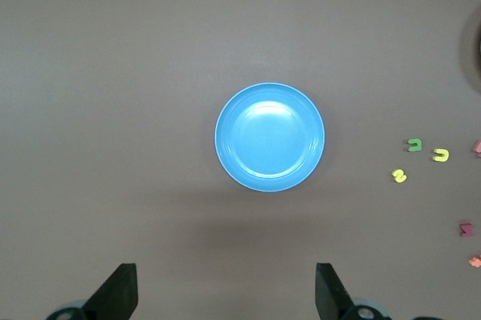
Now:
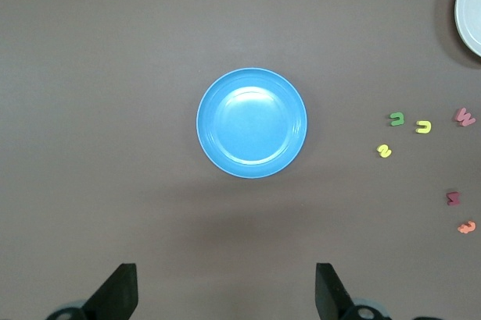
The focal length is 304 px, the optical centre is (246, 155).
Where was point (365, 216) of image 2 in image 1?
[375, 240]
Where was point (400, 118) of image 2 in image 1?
[417, 144]
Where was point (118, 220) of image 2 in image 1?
[128, 221]
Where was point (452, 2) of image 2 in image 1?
[479, 34]
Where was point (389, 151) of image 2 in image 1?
[404, 177]
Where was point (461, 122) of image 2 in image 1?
[480, 154]
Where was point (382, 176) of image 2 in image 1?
[395, 201]
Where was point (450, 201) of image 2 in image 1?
[462, 233]
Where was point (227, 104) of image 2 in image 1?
[247, 116]
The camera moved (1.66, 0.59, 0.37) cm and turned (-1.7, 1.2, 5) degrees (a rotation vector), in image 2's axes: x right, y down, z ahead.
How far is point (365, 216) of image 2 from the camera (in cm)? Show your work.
Match in image 1: (375, 240)
Lens distortion: small
Corrected for the turn = (375, 240) rotated by (1.7, -1.2, -5) degrees = (373, 219)
Parallax in x = 373 - 365 = 8 px, too small to triangulate
Estimated depth ≈ 59.4 cm
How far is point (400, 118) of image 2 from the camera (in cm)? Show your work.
Match in image 1: (417, 144)
Lens distortion: small
Corrected for the turn = (417, 144) rotated by (1.7, -1.2, -5) degrees = (407, 121)
Parallax in x = 407 - 400 = 7 px, too small to triangulate
Estimated depth ≈ 56.2 cm
